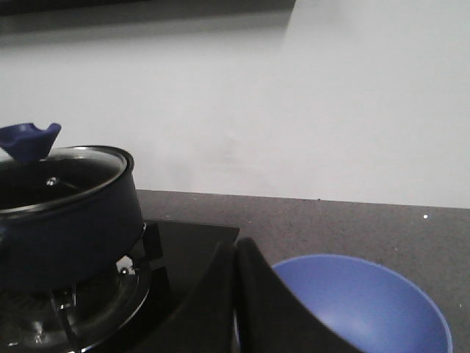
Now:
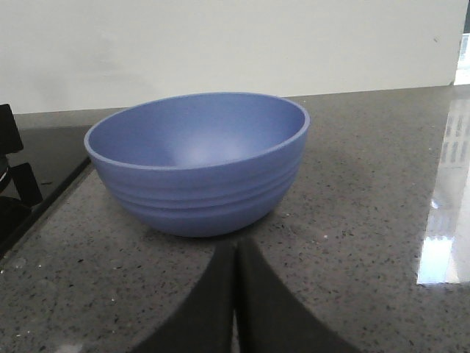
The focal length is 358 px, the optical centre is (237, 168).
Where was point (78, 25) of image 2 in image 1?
[210, 125]
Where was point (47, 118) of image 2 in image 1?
[175, 201]
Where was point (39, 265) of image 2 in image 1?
out of view
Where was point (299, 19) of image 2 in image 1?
[425, 131]
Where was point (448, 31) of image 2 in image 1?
out of view
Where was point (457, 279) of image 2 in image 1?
out of view
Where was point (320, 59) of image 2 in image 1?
[446, 170]
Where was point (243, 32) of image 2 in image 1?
[363, 139]
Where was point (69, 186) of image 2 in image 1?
hidden
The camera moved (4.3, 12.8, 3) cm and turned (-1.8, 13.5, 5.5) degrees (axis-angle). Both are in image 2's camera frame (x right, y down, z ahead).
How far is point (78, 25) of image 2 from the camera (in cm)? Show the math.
In image 1: (210, 125)
Lens distortion: small
Corrected for the turn = (210, 125) rotated by (1.8, -13.5, -5.5) degrees = (117, 118)
Parallax in y = 118 − 25 = 93 px
Pixels from centre = 118 − 168 = -50 px
Depth = (focal length × move down − pixels from centre × move ahead) ÷ parallax = (358 × 12.8 − (-50) × 3) ÷ 93 = (4582.4 − (-150)) ÷ 93 = 4732.4 ÷ 93 = 50.9 cm
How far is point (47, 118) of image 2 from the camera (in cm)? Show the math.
In image 1: (175, 201)
Lens distortion: small
Corrected for the turn = (175, 201) rotated by (1.8, -13.5, -5.5) degrees = (86, 202)
Parallax in y = 202 − 118 = 84 px
Pixels from centre = 202 − 168 = 34 px
Depth = (focal length × move down − pixels from centre × move ahead) ÷ parallax = (358 × 12.8 − 34 × 3) ÷ 84 = (4582.4 − 102) ÷ 84 = 4480.4 ÷ 84 = 53.3 cm
